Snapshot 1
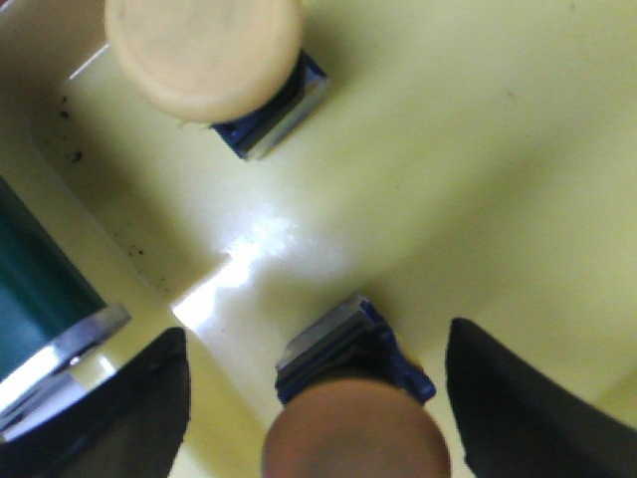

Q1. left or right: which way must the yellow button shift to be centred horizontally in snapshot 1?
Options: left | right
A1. right

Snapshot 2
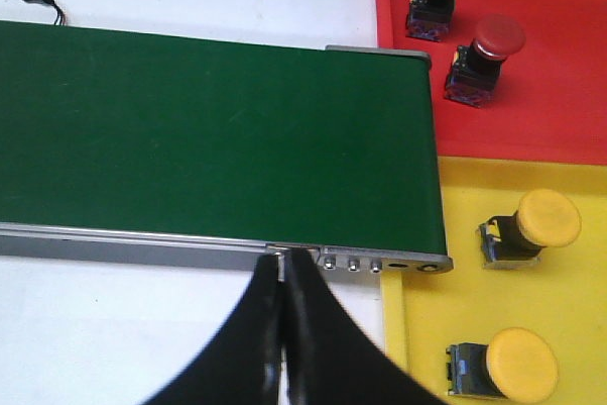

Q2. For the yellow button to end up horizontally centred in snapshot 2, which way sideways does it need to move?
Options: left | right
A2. left

